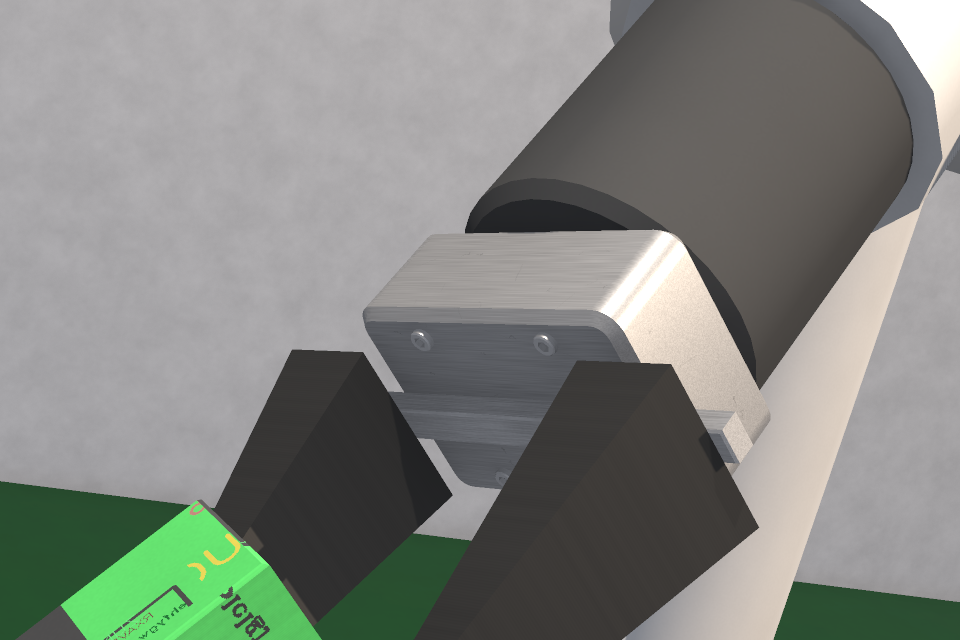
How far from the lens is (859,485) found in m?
3.972

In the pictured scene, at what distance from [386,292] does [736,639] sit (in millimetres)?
344

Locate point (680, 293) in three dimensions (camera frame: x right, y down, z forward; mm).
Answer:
(38, -5, 399)

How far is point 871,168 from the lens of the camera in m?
0.444

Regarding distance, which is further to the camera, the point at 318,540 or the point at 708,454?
the point at 318,540

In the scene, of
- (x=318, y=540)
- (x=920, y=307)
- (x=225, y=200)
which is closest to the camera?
(x=318, y=540)

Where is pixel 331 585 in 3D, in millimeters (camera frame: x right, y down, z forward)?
(-30, 54, 423)

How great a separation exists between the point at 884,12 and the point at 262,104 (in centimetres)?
300.5

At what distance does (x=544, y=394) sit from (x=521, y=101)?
3.132 m

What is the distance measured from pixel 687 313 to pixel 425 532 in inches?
133.17

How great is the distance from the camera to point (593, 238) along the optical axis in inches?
16.13

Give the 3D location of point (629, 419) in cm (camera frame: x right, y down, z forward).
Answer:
(2.6, 1.7, 36.8)

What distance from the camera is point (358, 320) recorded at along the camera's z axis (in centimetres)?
358.1

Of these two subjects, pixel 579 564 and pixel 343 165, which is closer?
pixel 579 564

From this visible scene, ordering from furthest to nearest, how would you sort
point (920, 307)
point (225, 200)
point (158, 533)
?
1. point (920, 307)
2. point (225, 200)
3. point (158, 533)

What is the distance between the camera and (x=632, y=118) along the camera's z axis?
425 millimetres

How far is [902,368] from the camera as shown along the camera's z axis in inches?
153.79

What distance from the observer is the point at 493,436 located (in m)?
0.422

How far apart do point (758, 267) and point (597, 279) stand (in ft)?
0.128

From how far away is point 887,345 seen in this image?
3880 mm

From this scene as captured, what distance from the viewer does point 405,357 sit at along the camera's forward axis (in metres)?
0.433

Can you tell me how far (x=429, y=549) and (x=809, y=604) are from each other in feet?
2.450

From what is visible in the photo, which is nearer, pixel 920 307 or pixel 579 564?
pixel 579 564
